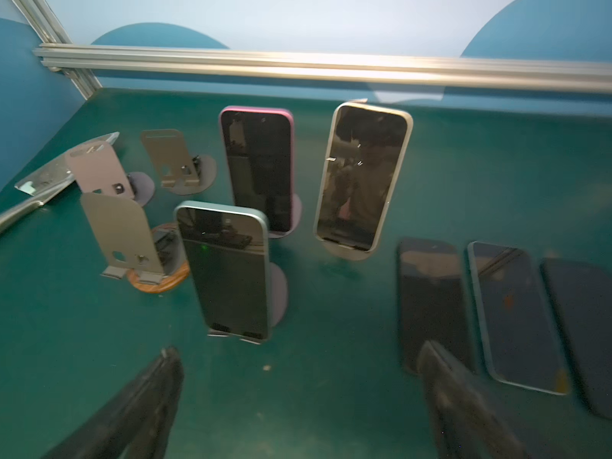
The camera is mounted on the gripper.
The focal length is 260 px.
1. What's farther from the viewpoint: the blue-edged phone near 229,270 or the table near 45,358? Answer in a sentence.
The table is more distant.
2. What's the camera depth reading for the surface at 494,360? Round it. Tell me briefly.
Around 11in.
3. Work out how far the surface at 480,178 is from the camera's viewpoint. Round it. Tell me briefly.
16in, roughly.
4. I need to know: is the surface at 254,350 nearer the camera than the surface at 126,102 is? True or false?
True.
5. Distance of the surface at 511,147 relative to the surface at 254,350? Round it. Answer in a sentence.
I'd say 19in.
